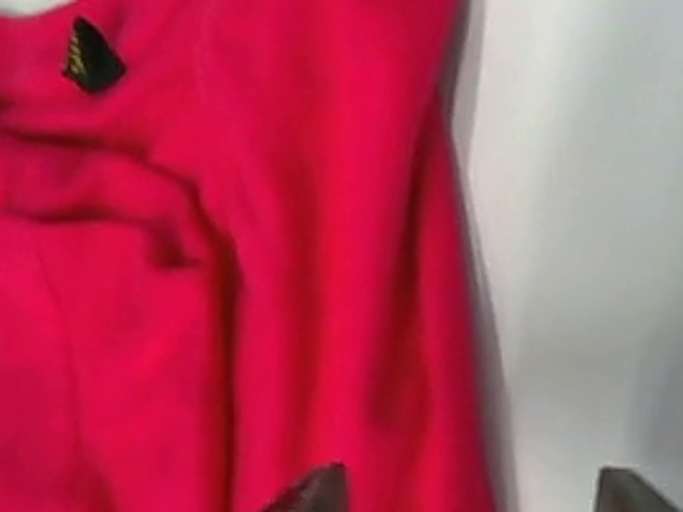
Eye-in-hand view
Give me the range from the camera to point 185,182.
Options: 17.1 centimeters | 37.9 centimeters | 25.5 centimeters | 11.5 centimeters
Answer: 25.5 centimeters
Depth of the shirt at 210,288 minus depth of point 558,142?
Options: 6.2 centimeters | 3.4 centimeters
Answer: 6.2 centimeters
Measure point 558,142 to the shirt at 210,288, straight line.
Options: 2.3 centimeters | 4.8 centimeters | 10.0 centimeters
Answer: 10.0 centimeters
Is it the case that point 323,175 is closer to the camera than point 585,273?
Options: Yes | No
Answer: No
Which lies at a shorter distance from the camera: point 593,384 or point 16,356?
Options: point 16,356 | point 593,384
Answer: point 593,384
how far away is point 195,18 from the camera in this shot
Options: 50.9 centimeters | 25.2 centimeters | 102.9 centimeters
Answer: 25.2 centimeters
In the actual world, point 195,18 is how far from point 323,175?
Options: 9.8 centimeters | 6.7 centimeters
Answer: 6.7 centimeters
